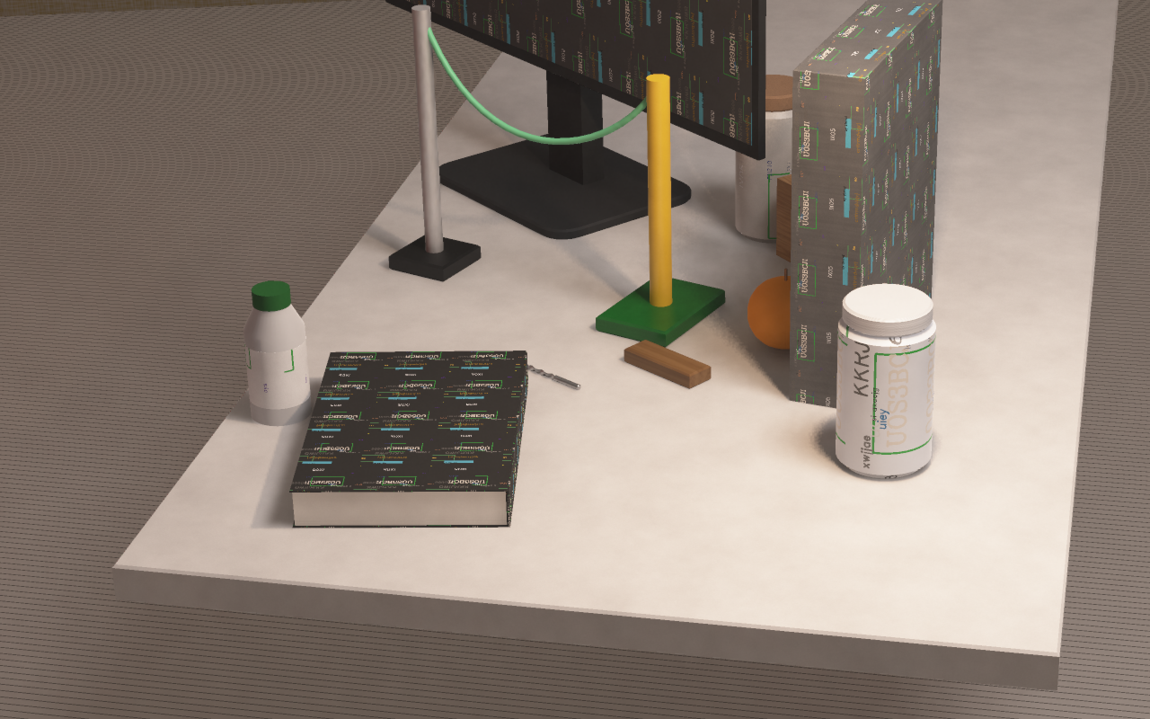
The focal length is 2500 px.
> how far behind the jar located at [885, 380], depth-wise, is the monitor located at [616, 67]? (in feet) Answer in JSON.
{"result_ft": 1.5}
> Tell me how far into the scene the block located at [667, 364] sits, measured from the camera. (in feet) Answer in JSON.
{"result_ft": 6.6}
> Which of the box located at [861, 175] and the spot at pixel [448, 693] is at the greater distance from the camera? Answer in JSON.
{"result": "spot at pixel [448, 693]"}
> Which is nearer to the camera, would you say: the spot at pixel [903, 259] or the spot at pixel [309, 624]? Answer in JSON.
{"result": "spot at pixel [903, 259]"}
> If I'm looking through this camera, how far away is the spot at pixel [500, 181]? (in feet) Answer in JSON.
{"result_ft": 7.9}
